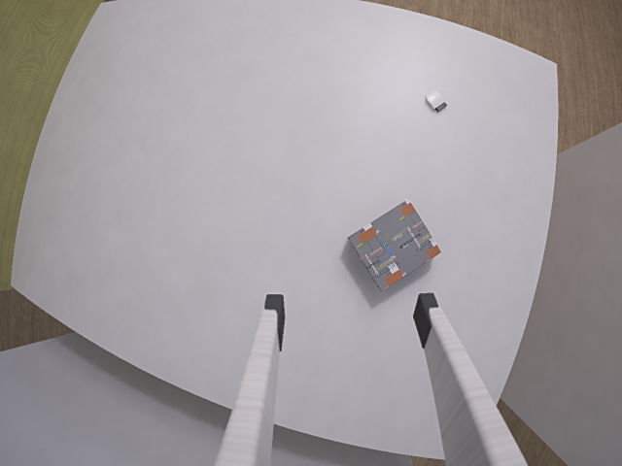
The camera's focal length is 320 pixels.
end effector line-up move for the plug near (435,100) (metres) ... 0.167 to the right, 0.042 up
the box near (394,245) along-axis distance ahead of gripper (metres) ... 0.251
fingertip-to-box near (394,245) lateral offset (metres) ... 0.086 to the right
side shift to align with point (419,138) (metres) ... 0.138 to the right
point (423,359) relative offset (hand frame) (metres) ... 0.145 to the right, 0.288 down, 0.185 forward
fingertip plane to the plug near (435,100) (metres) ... 0.390
